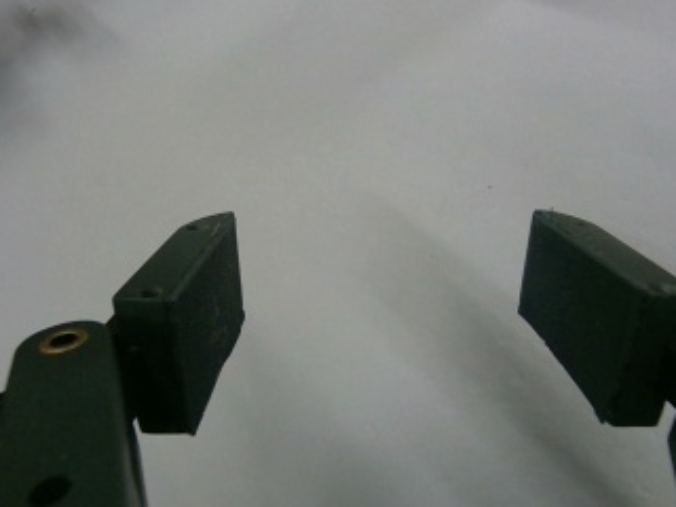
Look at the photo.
So is pixel column 336, row 271 further from the camera than 10 centimeters, would you say?
1. No
2. Yes
2

What is the depth value of pixel column 516, row 358?
1. 13 centimeters
2. 53 centimeters
3. 109 centimeters
4. 26 centimeters
1

Is it pixel column 370, row 47 or pixel column 461, row 227 that's farther from the camera?
1. pixel column 370, row 47
2. pixel column 461, row 227
1

I want to know how far pixel column 339, row 296 is from the camera.
1. 16 centimeters
2. 25 centimeters
1

